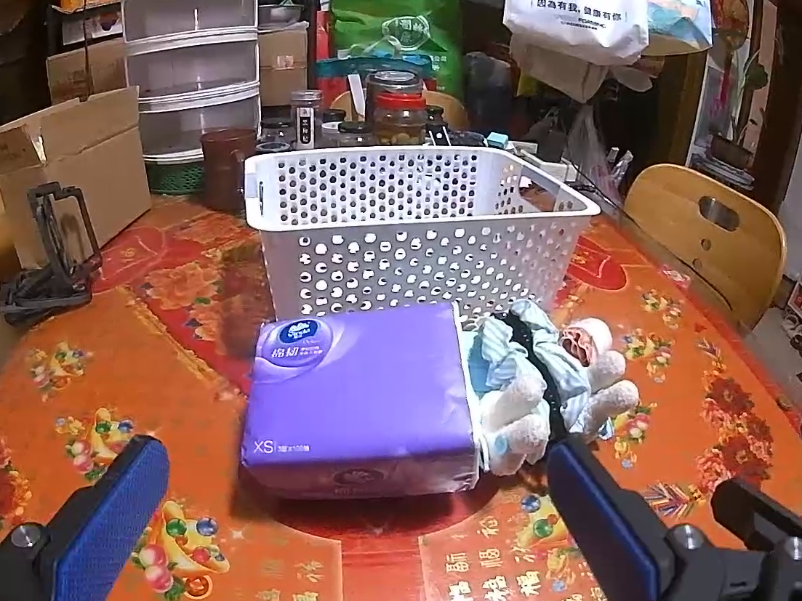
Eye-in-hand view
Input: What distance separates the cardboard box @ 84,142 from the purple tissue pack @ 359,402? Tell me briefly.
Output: Roughly 48.7 cm in a straight line.
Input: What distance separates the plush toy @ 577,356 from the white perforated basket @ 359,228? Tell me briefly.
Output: Roughly 18.0 cm in a straight line.
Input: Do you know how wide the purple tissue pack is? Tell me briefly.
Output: Just about 11.7 cm.
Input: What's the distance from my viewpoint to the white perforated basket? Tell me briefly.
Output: Roughly 32.1 cm from the viewpoint.
